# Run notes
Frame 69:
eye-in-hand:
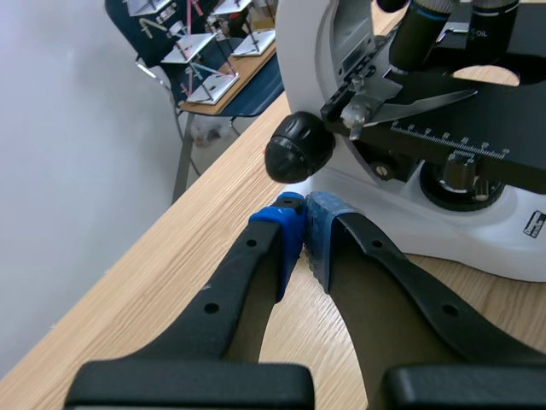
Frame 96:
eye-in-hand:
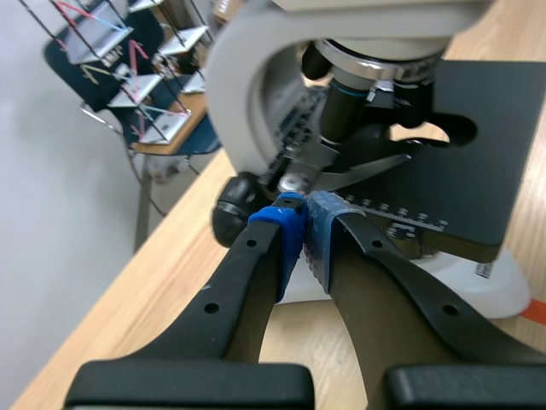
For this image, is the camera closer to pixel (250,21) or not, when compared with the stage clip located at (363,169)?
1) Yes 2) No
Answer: 1) Yes
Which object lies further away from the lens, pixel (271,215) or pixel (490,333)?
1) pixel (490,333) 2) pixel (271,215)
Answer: 2) pixel (271,215)
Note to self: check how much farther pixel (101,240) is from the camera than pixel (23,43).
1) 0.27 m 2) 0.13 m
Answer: 1) 0.27 m
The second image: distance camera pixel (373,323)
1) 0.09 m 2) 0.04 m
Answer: 1) 0.09 m
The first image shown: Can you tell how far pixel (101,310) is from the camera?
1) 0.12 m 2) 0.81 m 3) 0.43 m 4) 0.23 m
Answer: 3) 0.43 m
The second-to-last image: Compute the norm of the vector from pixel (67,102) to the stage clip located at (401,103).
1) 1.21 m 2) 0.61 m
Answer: 1) 1.21 m
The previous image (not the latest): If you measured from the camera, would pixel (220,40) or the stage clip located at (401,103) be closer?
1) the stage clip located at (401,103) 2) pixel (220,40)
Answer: 1) the stage clip located at (401,103)
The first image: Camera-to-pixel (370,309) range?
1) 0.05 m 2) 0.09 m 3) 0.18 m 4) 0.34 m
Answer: 2) 0.09 m
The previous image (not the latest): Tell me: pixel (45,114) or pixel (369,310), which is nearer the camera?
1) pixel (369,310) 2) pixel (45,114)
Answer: 1) pixel (369,310)
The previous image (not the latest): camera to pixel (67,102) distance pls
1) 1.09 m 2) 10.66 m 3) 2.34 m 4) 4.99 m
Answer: 1) 1.09 m
